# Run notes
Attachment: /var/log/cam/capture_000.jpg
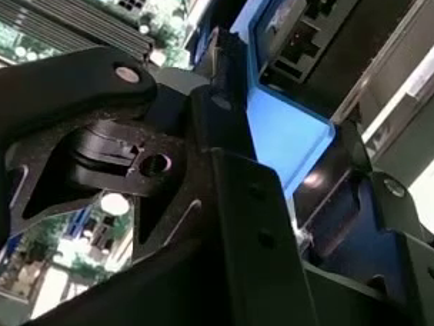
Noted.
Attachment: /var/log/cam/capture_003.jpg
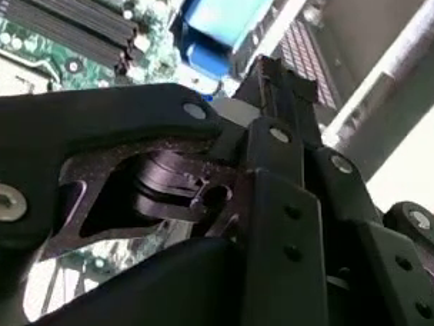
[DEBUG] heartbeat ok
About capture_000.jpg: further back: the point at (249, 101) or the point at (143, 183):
point at (249, 101)
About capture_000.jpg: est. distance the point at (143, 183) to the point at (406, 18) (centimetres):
7.9
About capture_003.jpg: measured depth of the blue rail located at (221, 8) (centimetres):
20.8
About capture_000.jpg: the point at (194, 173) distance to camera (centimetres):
9.8
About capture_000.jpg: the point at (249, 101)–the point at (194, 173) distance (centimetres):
4.6
